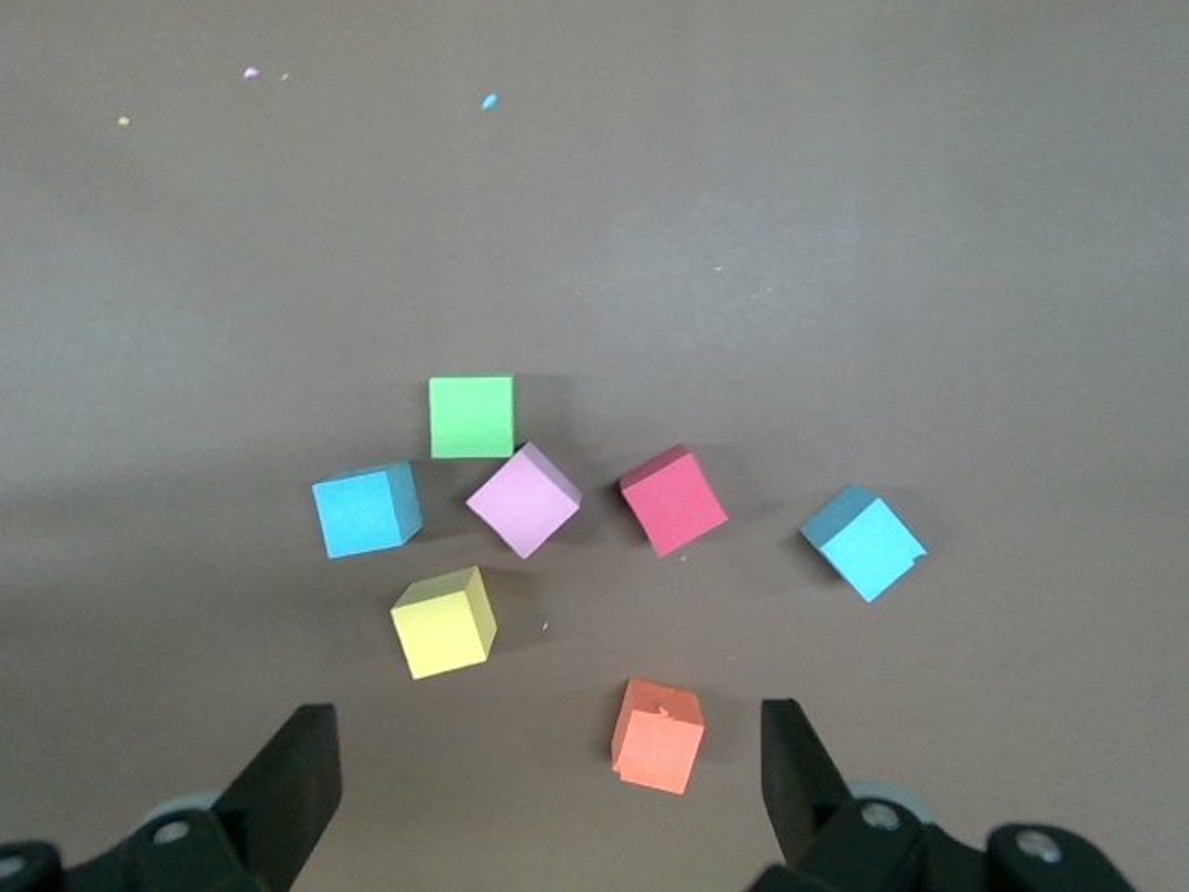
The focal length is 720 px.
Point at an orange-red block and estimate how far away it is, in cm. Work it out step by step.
Position in the image: (658, 729)
Edge pixels: (645, 784), (670, 687)
Apparent size = sqrt((670 - 645)^2 + (784 - 687)^2) = 100 px
Actual size ≈ 7.9 cm
Depth = focal length * actual size / apparent size = 720 * 7.9 / 100 = 56.9 cm
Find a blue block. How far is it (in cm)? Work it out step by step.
Position in the image: (368, 510)
Edge pixels: (319, 521), (417, 499)
Apparent size = sqrt((417 - 319)^2 + (521 - 499)^2) = 100 px
Actual size ≈ 7.7 cm
Depth = focal length * actual size / apparent size = 720 * 7.7 / 100 = 55.4 cm
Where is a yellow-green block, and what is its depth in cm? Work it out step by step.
Position in the image: (443, 617)
Edge pixels: (430, 578), (459, 668)
Apparent size = sqrt((459 - 430)^2 + (668 - 578)^2) = 95 px
Actual size ≈ 7.7 cm
Depth = focal length * actual size / apparent size = 720 * 7.7 / 95 = 58.4 cm
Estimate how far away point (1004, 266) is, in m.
0.570
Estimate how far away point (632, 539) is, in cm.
60.6
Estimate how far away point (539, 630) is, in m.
0.618
